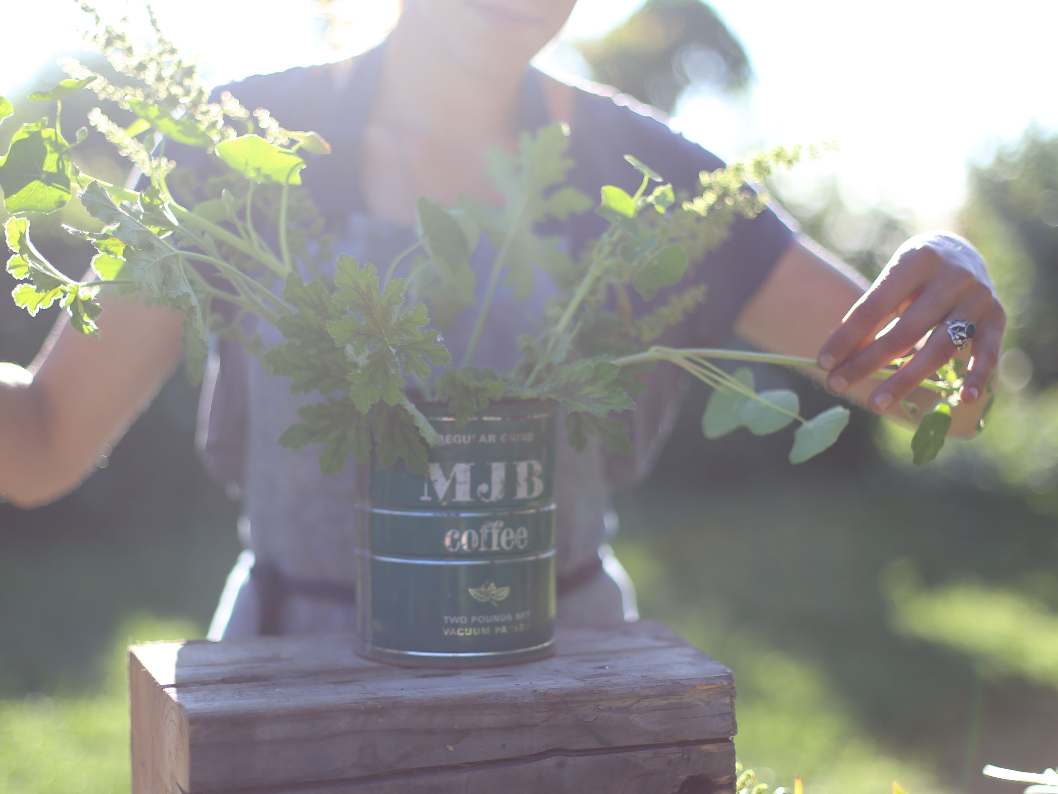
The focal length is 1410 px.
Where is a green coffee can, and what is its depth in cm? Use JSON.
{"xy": [462, 543], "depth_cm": 86.9}
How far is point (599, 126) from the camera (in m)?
1.22
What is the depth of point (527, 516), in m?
0.89
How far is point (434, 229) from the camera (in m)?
0.93
